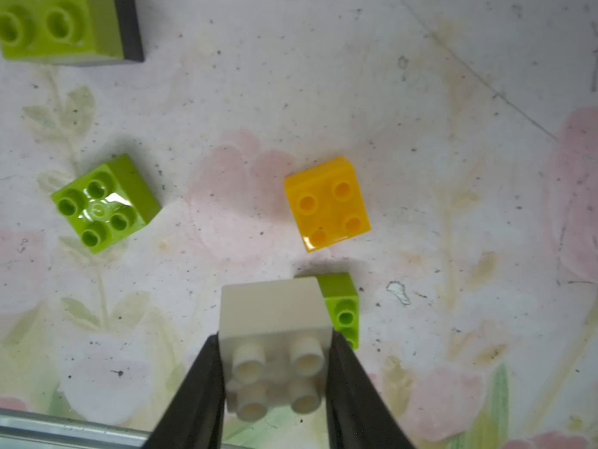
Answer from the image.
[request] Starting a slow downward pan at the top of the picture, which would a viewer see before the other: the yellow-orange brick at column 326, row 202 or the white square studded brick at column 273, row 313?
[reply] the yellow-orange brick
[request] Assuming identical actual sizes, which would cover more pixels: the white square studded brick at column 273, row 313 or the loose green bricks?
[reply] the white square studded brick
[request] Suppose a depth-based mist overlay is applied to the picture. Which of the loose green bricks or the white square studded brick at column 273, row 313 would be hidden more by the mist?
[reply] the loose green bricks
